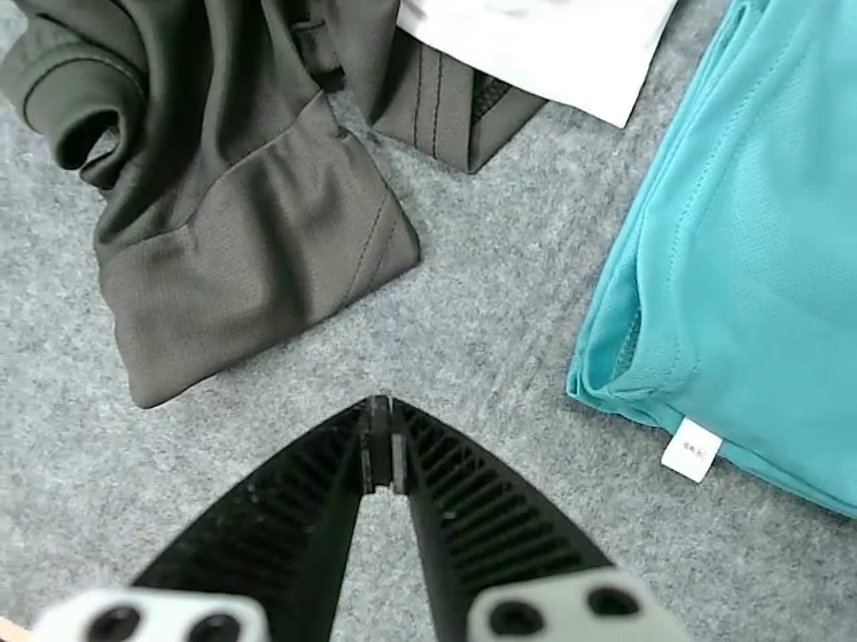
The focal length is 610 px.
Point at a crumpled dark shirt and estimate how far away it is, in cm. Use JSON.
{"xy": [229, 199], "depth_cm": 17.9}
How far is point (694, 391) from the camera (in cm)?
18.0
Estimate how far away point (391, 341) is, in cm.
20.6
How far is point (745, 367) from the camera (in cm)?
18.1
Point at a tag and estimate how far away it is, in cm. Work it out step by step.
Pixel: (692, 447)
Edges: (679, 472), (705, 429)
Apparent size = √((705 − 679)² + (472 − 429)²) = 50 px
True size ≈ 1.6 cm
Depth = focal length × true size ÷ apparent size = 610 × 1.6 ÷ 50 = 19.5 cm
